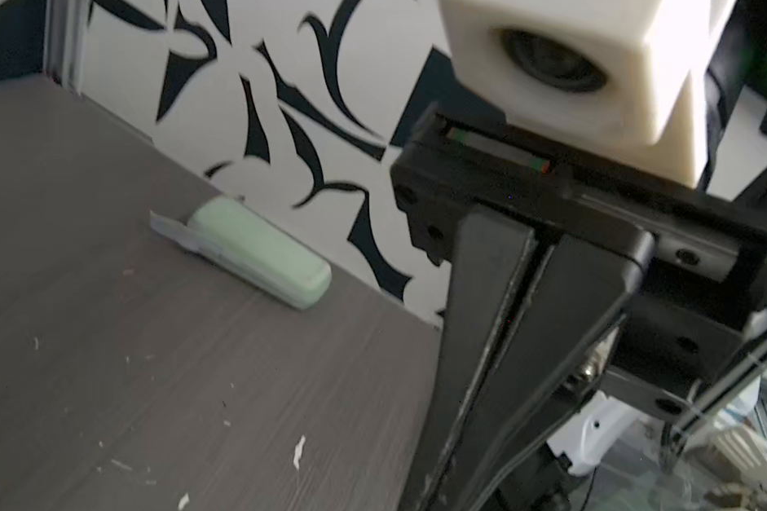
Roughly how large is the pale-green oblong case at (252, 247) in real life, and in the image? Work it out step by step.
Actual span ≈ 17.8 cm
Edge pixels: (191, 214), (328, 288)
Apparent span = √((328 − 191)² + (288 − 214)²) = 156 px
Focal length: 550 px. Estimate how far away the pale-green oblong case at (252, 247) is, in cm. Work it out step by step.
Distance = focal length × actual span / apparent span = 550 × 17.8 / 156 = 62.8 cm
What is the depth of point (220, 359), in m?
0.56
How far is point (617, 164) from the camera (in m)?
0.14
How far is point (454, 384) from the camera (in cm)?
12.7
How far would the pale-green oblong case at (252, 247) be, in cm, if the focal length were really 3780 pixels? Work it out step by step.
Distance = focal length × actual span / apparent span = 3780 × 17.8 / 156 = 431.3 cm
